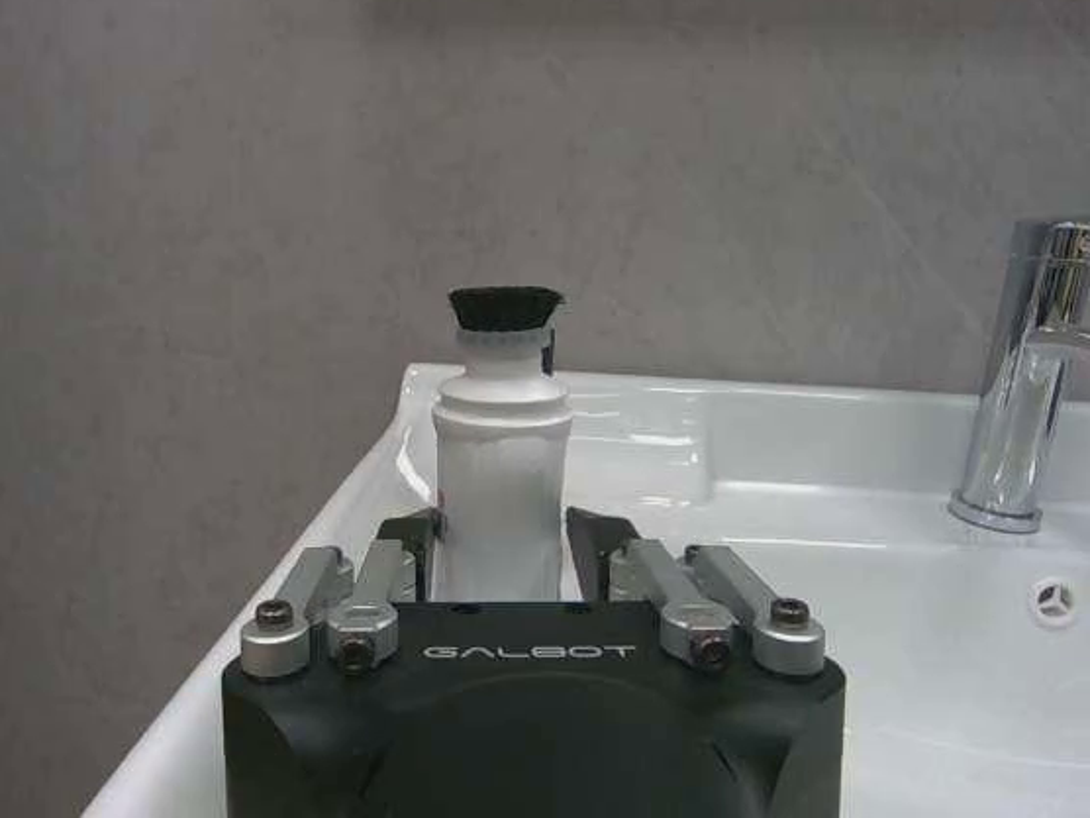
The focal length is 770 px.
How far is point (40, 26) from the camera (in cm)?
59.2
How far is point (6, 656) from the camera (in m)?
0.677
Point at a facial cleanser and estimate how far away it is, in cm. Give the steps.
Pixel: (500, 467)
Edge pixels: (438, 444), (567, 444)
Apparent span = 567 - 438 = 129 px
True span ≈ 3.5 cm
Distance = focal length · true span / apparent span = 770 · 3.5 / 129 = 20.9 cm
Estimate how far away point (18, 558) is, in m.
0.661
